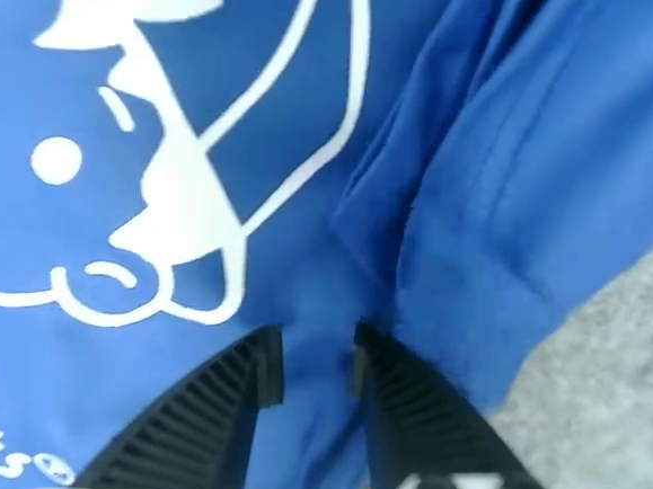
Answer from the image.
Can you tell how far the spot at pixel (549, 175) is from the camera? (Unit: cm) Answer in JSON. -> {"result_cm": 11.5}
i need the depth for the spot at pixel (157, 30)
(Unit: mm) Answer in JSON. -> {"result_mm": 112}
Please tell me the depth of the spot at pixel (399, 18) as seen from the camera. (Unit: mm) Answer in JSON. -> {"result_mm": 109}
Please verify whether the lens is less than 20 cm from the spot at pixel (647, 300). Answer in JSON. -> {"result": true}
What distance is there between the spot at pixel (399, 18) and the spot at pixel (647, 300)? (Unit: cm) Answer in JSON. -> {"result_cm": 9.9}
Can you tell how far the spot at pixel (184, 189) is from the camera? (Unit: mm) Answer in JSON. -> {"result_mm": 123}
